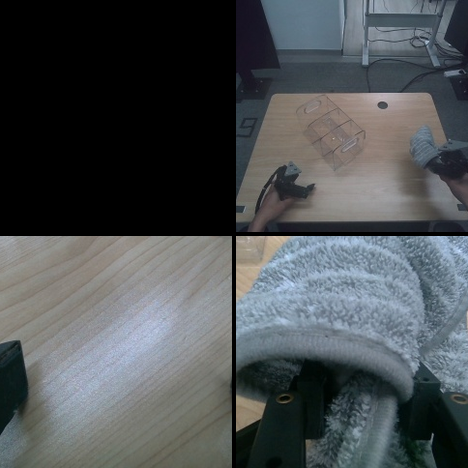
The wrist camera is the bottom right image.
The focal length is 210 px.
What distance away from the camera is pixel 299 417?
6.0cm

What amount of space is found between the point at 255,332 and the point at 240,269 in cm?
26.8

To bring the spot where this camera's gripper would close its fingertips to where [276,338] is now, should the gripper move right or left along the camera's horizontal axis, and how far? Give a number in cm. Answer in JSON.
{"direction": "left", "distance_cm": 2.5}

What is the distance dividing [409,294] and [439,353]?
0.037m

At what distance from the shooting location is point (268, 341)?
64 millimetres

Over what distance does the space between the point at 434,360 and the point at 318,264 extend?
0.218 ft

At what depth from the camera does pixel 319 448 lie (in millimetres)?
77

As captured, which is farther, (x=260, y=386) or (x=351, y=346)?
(x=260, y=386)

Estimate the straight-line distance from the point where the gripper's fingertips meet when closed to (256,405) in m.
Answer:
0.139

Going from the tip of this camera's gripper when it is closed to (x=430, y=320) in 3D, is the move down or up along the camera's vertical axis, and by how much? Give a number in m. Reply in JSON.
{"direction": "up", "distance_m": 0.021}

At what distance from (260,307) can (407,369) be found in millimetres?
53

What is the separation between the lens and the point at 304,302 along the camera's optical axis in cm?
6.6

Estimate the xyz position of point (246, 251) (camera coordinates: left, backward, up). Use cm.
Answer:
(15.3, -29.4, 14.5)

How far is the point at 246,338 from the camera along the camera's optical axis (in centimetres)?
6.6

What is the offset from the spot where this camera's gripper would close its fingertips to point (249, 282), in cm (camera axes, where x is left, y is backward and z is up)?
(13.9, -15.7, 9.8)

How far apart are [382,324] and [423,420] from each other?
39mm

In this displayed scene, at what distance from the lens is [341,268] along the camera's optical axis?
76 mm

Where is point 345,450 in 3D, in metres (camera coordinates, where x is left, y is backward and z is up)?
(0.002, -0.070, -0.033)

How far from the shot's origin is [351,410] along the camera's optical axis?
74 mm

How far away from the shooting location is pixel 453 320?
0.314 feet

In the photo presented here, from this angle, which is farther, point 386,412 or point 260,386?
point 260,386

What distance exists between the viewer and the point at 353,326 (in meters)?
0.064

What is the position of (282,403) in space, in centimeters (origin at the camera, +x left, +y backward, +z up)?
(2.2, -6.6, -1.7)

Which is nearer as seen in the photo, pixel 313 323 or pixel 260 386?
pixel 313 323

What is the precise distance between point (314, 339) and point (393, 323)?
0.085 ft
